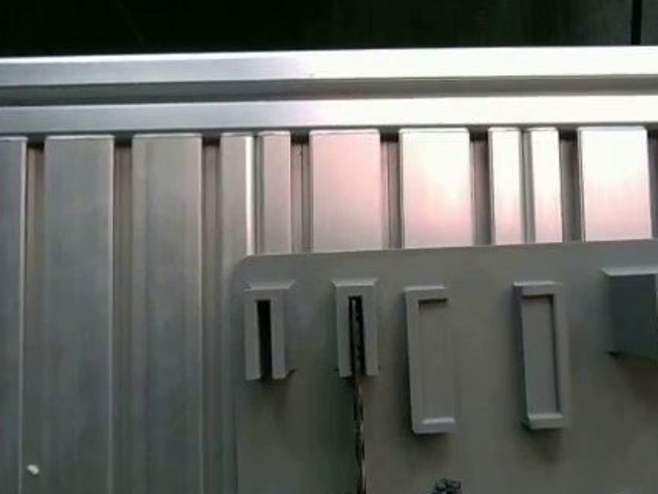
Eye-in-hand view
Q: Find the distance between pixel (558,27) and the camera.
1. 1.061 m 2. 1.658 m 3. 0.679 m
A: 1.
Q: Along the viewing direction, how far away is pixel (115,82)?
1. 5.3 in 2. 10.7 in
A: 2.
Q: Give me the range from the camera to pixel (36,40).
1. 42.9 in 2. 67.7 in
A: 1.
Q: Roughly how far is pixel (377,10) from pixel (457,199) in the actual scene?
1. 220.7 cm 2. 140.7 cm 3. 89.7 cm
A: 3.
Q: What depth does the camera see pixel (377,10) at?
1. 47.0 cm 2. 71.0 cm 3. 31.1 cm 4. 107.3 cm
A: 4.
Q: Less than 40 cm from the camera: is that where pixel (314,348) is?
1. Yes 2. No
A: 1.
